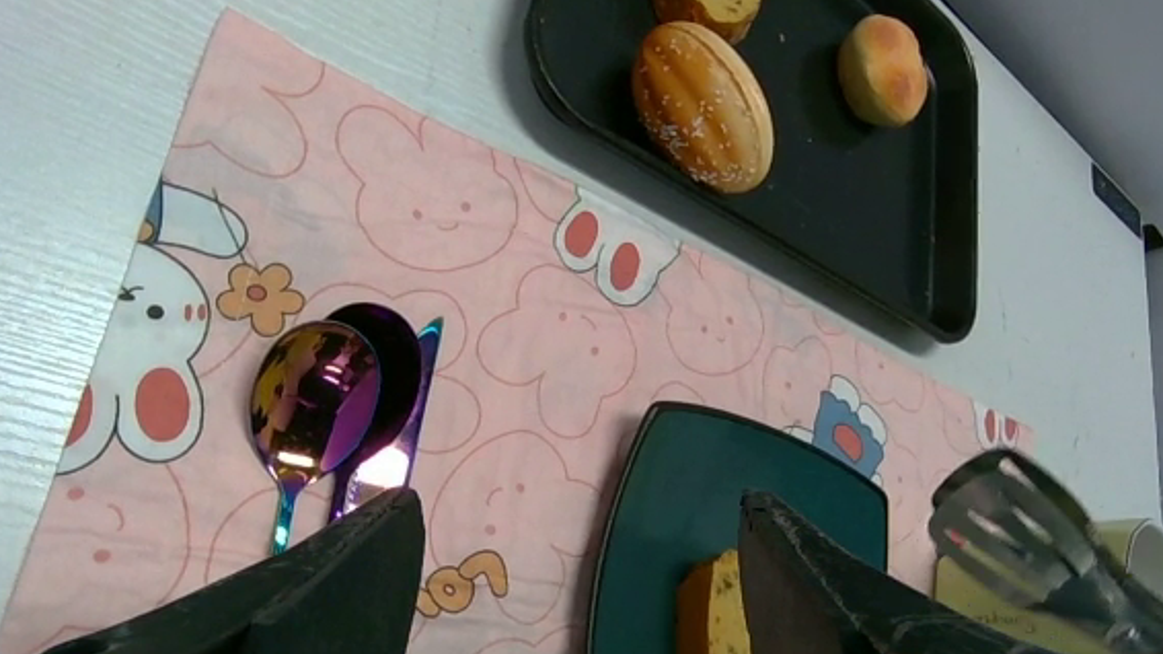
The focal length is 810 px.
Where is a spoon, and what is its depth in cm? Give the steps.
Location: (319, 379)
Edges: (251, 397), (342, 461)
Apparent size = √((342 − 251)² + (461 − 397)²) = 111 px
Actual size ≈ 3.5 cm
Depth = focal length × actual size / apparent size = 810 × 3.5 / 111 = 25.5 cm
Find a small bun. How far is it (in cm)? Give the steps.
Location: (880, 64)
Edges: (866, 17), (897, 125)
Apparent size = √((897 − 866)² + (125 − 17)²) = 112 px
Actual size ≈ 6.7 cm
Depth = focal length × actual size / apparent size = 810 × 6.7 / 112 = 48.5 cm
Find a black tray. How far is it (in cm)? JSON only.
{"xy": [876, 208], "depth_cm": 50.5}
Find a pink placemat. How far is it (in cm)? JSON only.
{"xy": [309, 198], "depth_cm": 28.4}
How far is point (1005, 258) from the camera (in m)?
0.61
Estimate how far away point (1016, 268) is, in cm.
61.4
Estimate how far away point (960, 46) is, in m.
0.56
